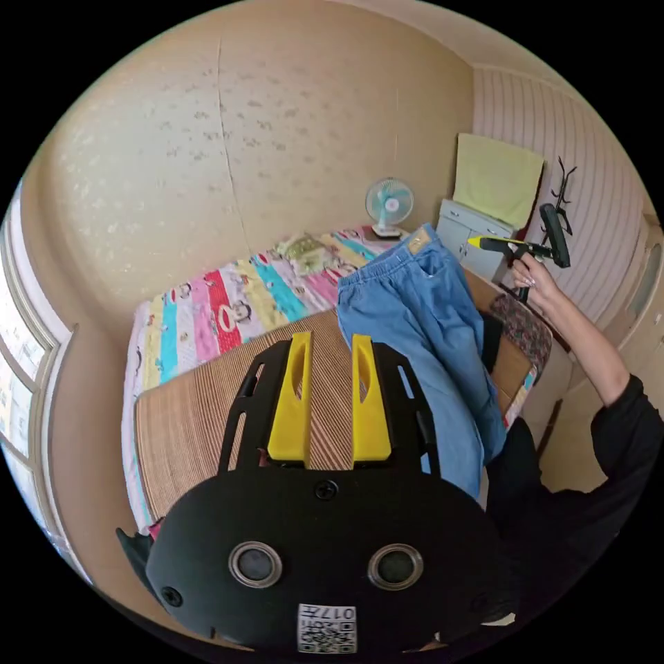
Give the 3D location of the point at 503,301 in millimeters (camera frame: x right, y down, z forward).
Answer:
(915, -200, 804)

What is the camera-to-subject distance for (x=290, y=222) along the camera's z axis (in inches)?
46.91

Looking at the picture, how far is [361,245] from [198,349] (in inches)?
46.47

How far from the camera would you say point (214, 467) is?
0.423 meters

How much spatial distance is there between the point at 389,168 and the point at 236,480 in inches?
75.45

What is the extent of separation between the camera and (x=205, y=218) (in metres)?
0.874

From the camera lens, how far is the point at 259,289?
3.115 feet

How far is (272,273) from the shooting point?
104.8 centimetres

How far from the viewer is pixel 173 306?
0.886 meters

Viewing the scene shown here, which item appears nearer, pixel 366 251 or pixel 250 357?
pixel 250 357

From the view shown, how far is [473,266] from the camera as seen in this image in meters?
1.723

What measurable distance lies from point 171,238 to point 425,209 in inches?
89.03

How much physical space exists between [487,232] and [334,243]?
1.588 meters

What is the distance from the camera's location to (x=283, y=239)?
125.1 cm

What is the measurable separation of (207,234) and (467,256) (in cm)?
241.3

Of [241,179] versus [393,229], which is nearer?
[241,179]

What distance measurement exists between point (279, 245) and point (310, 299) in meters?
0.603

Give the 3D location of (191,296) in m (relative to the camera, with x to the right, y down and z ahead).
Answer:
(-0.831, -0.247, 0.934)

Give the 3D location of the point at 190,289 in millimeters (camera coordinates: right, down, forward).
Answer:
(-879, -303, 975)

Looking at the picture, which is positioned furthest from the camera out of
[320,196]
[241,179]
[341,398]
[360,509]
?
[320,196]

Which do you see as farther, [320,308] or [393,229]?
[393,229]

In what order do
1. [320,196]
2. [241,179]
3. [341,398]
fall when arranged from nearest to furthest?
[341,398] < [241,179] < [320,196]

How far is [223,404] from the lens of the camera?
0.555 metres
